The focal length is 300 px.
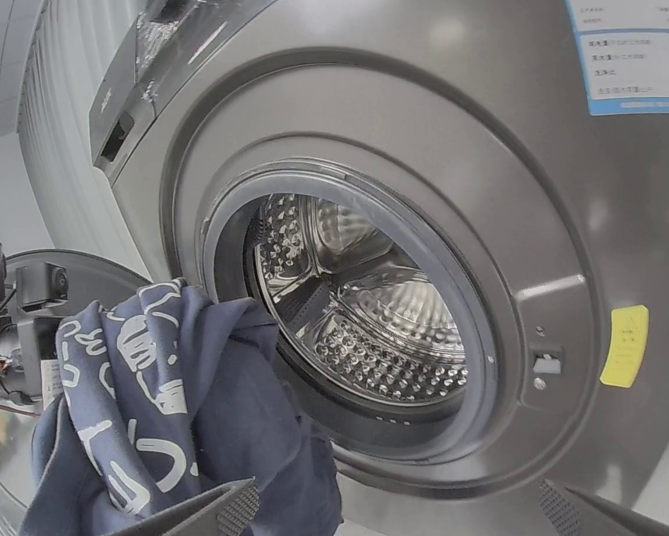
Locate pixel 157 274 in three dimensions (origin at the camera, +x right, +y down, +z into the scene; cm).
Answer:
(-25.1, 0.1, 41.5)

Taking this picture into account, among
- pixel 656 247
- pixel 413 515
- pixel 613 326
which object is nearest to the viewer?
pixel 656 247

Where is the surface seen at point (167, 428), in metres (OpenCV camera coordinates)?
(-0.096, 0.083, 0.145)

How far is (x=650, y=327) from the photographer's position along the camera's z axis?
103 millimetres

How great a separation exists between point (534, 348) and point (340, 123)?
0.183 m

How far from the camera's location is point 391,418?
1.137 feet

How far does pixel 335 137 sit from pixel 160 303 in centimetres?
15.2

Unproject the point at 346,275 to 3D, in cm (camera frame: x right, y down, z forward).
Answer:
(2.4, 1.4, 62.9)

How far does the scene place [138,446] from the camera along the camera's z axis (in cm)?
13.3

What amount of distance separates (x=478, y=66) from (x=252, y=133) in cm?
16.2

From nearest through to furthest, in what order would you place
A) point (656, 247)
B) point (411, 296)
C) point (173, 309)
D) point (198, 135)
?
point (656, 247)
point (173, 309)
point (198, 135)
point (411, 296)

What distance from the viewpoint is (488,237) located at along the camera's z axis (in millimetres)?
154

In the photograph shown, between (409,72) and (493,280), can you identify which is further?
(493,280)

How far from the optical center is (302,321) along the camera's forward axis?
0.539m

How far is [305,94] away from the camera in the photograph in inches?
7.26

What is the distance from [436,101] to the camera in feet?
0.460

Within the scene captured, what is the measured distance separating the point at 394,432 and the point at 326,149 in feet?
0.992

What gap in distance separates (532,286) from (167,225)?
36.6 cm

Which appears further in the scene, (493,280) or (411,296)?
(411,296)

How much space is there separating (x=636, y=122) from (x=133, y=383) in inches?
11.03

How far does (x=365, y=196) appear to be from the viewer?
18.5 cm

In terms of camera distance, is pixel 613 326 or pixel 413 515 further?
pixel 413 515

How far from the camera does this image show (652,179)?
0.088 m
